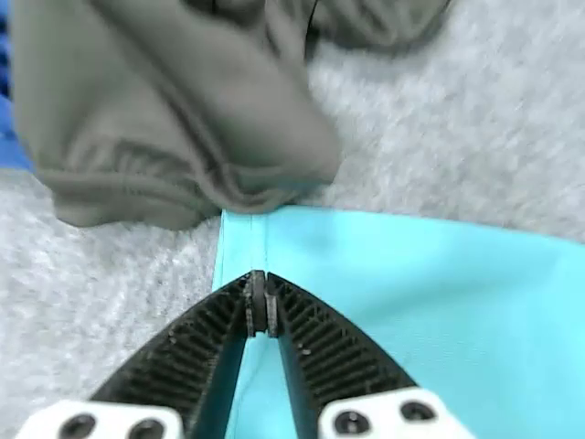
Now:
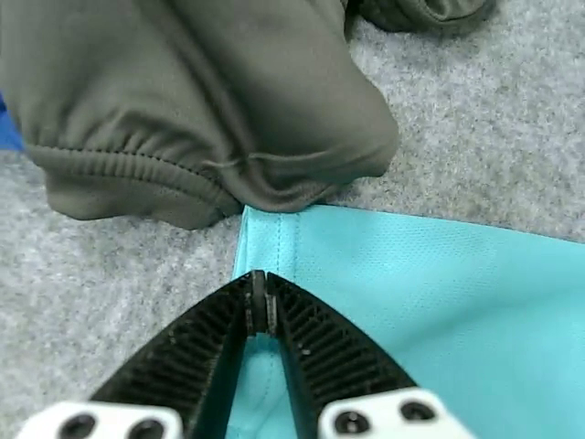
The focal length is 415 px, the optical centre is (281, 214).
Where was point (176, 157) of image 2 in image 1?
[161, 174]
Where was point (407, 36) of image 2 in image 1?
[364, 52]
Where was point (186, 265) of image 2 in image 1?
[175, 261]
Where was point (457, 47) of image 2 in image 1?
[409, 60]
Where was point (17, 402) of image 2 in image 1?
[34, 382]
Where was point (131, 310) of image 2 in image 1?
[128, 301]
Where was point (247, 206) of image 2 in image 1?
[224, 209]
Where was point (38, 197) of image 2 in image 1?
[45, 208]
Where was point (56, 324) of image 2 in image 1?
[64, 314]
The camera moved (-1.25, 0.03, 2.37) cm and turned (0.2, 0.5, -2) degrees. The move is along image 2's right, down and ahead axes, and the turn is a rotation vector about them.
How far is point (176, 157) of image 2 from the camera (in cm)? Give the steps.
In image 1: (161, 174)
Lens distortion: small
With the camera's turn undone = (161, 174) rotated by (-0.2, -0.5, 2) degrees = (159, 171)
Disparity in x = 159 - 176 = -17 px
Pixels from centre = 159 - 281 = -122 px
Depth = (focal length * move right - pixels from centre * move ahead) / disparity = (415 * (-1.25) - (-122) * 2.37) / (-17) = (-518.75 - (-289.14)) / (-17) = -229.61 / (-17) = 13.5 cm
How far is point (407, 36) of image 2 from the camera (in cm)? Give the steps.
In image 1: (364, 52)
Lens distortion: small
With the camera's turn undone = (364, 52) rotated by (-0.2, -0.5, 2) degrees = (366, 57)
Disparity in x = 366 - 407 = -41 px
Pixels from centre = 366 - 281 = 85 px
Depth = (focal length * move right - pixels from centre * move ahead) / disparity = (415 * (-1.25) - 85 * 2.37) / (-41) = (-518.75 - 201.45) / (-41) = -720.2 / (-41) = 17.6 cm
